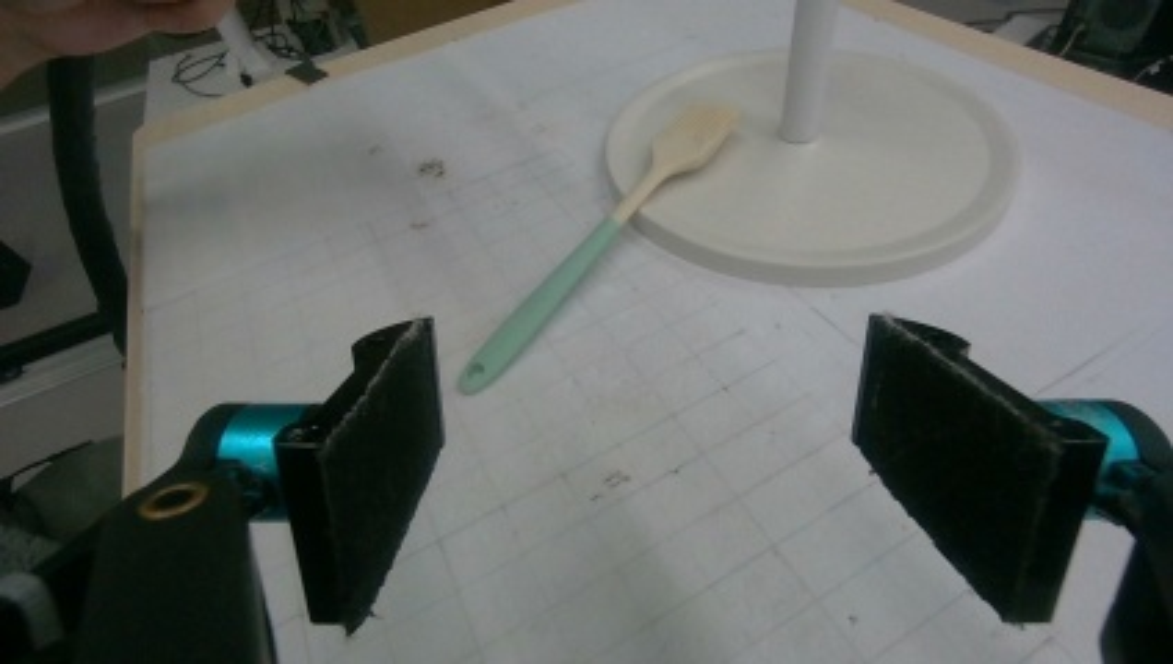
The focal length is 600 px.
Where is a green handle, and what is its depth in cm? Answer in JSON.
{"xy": [535, 311], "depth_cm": 26.2}
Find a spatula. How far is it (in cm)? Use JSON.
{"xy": [687, 145], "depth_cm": 30.8}
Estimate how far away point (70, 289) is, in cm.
142.3
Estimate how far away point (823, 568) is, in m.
0.184
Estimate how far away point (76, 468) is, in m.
0.351
